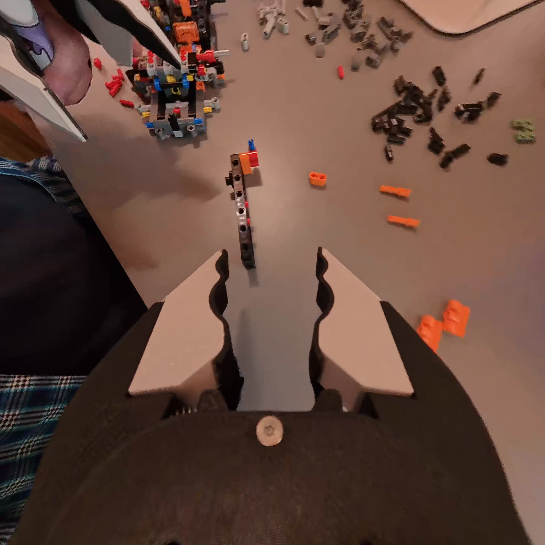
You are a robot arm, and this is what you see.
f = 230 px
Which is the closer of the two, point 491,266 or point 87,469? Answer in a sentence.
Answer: Comparing point 491,266 with point 87,469, the nearer to the camera is point 87,469.
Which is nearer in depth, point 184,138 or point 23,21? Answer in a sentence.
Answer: Of point 184,138 and point 23,21, nearest the camera position is point 23,21.
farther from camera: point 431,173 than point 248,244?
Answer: Yes.
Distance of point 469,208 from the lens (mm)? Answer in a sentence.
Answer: The distance between the camera and point 469,208 comes out to 200 mm.
